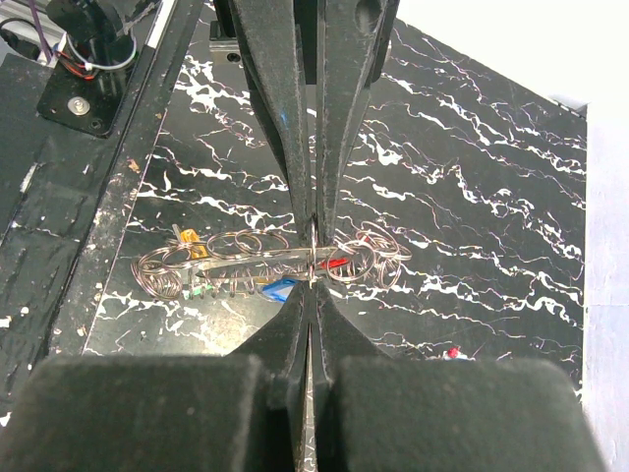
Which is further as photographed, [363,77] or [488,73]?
[488,73]

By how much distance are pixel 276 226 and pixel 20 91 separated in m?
0.30

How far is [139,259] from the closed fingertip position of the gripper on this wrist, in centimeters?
30.8

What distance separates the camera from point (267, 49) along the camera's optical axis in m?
0.12

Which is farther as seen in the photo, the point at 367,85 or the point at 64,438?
the point at 367,85

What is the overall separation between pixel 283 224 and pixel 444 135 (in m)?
0.30

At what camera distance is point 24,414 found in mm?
30

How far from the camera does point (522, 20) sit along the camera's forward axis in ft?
2.02

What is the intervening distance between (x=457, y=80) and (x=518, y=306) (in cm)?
37.2

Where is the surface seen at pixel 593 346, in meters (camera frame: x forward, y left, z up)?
(0.618, -0.451, -0.173)

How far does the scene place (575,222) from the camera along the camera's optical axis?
0.67m

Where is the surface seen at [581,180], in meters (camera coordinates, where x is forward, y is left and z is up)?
(0.696, -0.486, 0.109)

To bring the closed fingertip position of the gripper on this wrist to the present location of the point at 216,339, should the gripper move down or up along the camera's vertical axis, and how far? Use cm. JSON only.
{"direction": "down", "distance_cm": 8.8}

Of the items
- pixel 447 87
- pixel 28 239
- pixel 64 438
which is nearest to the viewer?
pixel 64 438

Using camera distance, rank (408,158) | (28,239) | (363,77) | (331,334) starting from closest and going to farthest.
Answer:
(331,334), (363,77), (28,239), (408,158)

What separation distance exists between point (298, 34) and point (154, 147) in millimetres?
356

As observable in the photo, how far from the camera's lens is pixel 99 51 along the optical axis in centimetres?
39.4

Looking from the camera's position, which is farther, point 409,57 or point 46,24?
point 409,57

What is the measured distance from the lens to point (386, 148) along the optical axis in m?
0.55

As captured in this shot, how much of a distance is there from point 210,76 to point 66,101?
0.16m

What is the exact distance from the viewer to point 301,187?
0.14 meters

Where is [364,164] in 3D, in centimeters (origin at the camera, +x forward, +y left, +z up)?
(52.7, -6.7, 10.3)

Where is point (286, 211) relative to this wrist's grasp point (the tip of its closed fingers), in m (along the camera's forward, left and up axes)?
(0.324, 0.033, 0.054)

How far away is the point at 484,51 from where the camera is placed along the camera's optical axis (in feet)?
2.16

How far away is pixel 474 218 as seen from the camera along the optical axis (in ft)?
1.92

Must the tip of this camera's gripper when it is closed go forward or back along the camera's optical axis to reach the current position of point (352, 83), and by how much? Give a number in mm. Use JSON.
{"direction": "back", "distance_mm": 28}

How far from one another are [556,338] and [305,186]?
0.63 m
